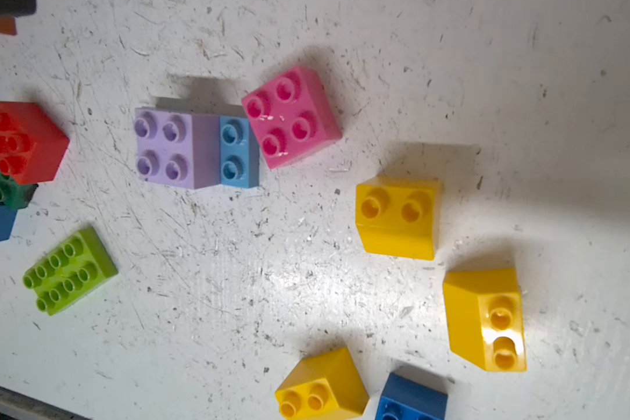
When the yellow brick at column 479, row 295 is dragged toward the photo's centre, which side of it trails, left or right? right
If I drag the matte lilac square brick at column 176, row 137 straight toward the pink square studded plastic brick at column 289, row 110, which way does it move in the image, right or left? right
If the photo were flipped upside down, which of the pink square studded plastic brick at column 289, row 110 or the yellow brick at column 479, row 295 would end up nearer the bottom edge? the pink square studded plastic brick
Should someone behind the camera, looking the same way, grab the blue brick at column 413, row 406 with their left or right hand if they want to reach across their body? left
Swinging the camera to the right, is the matte lilac square brick at column 176, row 137 lost from view earlier or later than the middle of the current shot? earlier
